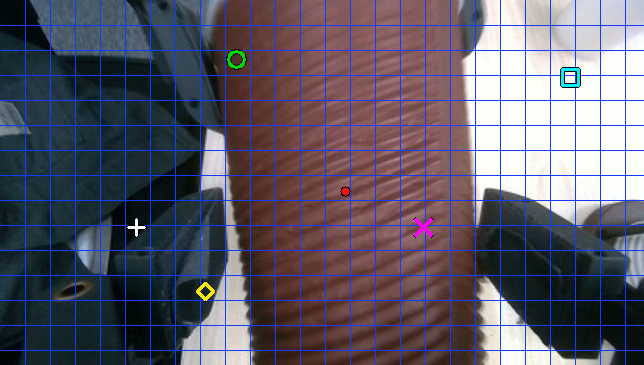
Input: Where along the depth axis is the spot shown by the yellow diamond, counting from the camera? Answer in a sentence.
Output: The spot shown by the yellow diamond sits about 7.8 centimetres away.
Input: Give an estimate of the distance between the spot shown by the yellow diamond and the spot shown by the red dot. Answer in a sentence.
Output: They're about 4.1 centimetres apart.
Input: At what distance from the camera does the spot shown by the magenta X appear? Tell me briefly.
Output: 7.3 centimetres, roughly.
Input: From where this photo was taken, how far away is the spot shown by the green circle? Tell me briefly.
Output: About 8.5 centimetres.
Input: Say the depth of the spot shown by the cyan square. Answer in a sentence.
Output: I'd estimate 28.7 centimetres.
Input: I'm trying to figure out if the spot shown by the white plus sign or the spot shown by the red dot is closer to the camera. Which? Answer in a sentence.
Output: The spot shown by the red dot is in front.
